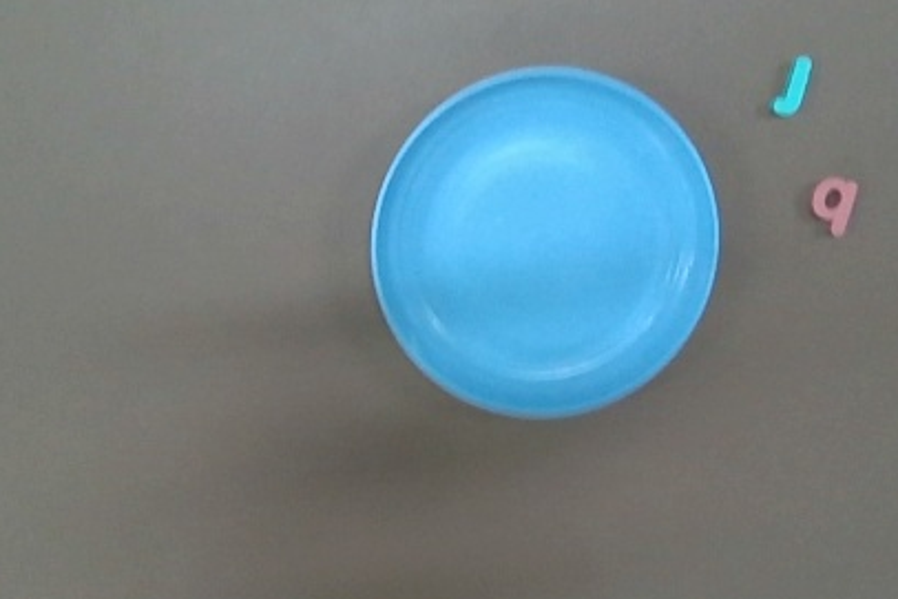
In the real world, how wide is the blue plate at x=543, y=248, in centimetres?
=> approximately 19.5 centimetres
